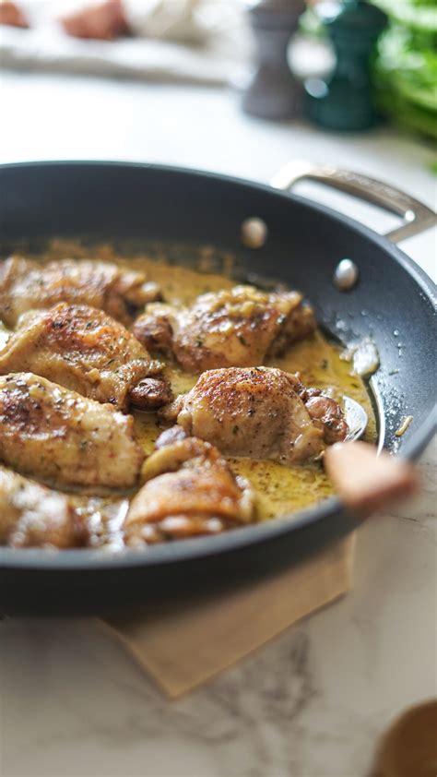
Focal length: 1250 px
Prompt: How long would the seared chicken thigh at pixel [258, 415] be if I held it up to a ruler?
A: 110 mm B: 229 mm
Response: A

